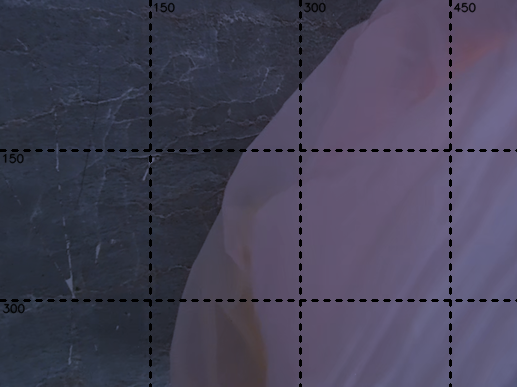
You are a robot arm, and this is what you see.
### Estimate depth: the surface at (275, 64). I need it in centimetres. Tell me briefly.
Depth: 17.0 cm.

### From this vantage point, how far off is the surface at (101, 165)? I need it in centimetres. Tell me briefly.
Maybe 16.0 cm.

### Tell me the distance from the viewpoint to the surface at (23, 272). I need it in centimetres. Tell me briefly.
It's roughly 15.4 cm from the lens.

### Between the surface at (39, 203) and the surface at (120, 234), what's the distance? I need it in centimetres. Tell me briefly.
Looks like 2.9 cm.

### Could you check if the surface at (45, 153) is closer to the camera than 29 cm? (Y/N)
Y

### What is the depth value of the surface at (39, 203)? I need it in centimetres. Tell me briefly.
Roughly 15.6 cm.

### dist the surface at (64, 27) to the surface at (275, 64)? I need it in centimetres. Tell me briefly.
Looks like 8.0 cm.

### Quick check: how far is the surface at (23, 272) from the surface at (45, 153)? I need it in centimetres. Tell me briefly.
Around 3.8 cm, point to point.

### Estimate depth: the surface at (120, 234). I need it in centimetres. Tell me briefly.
Its depth is about 15.8 cm.

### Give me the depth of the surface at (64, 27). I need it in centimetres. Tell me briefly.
Roughly 16.3 cm from the viewpoint.

